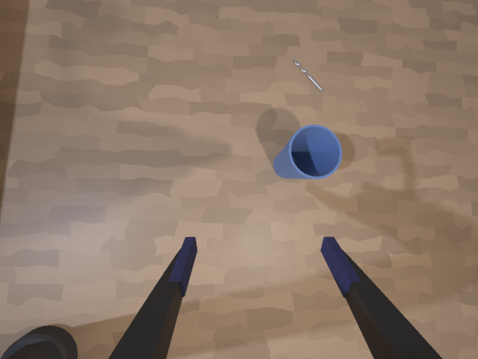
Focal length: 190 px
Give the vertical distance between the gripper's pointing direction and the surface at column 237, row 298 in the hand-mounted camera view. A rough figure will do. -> About 22 centimeters down.
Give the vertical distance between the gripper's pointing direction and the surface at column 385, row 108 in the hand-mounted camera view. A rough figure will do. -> About 6 centimeters up.
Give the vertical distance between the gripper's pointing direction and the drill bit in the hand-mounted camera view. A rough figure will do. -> About 11 centimeters up.
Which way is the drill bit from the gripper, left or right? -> Right, as far as I can tell.
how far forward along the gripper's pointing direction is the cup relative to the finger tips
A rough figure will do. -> Roughly 19 centimeters.
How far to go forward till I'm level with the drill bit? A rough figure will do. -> Approx. 30 centimeters.
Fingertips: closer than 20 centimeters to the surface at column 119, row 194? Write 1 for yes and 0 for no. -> 0
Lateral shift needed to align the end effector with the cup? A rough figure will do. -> It comes to 9 centimeters right.
